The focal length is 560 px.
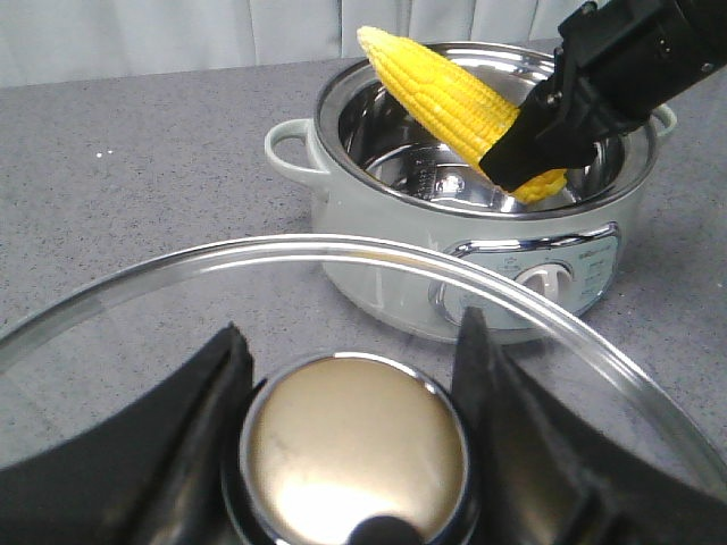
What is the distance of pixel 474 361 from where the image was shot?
11.4 centimetres

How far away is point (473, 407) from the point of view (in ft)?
0.358

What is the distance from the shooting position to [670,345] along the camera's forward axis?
41.3 cm

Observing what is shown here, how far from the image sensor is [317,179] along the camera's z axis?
0.363 m

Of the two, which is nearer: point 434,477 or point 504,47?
point 434,477

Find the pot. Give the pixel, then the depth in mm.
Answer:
(375, 266), 203 mm

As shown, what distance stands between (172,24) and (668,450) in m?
0.701

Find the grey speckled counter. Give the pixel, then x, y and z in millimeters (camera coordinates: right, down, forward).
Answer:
(136, 172), at (-230, -76, 565)

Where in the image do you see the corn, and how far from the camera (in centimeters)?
[454, 95], 37.5 centimeters

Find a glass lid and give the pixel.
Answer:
[341, 295]

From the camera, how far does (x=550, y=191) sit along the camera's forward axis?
37.4 centimetres

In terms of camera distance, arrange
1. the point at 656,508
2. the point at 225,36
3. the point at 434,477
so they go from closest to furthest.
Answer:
1. the point at 656,508
2. the point at 434,477
3. the point at 225,36

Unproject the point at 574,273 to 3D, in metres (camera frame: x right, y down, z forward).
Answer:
(0.127, 0.016, 0.338)

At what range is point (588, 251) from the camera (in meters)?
0.334

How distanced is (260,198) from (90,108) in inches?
10.79

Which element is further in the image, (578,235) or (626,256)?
(626,256)

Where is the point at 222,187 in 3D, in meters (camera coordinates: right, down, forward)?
(-0.140, -0.058, 0.548)

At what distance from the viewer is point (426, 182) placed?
1.646ft

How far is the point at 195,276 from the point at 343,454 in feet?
0.376

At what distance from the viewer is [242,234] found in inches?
19.61

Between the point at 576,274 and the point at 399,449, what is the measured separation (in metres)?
0.277
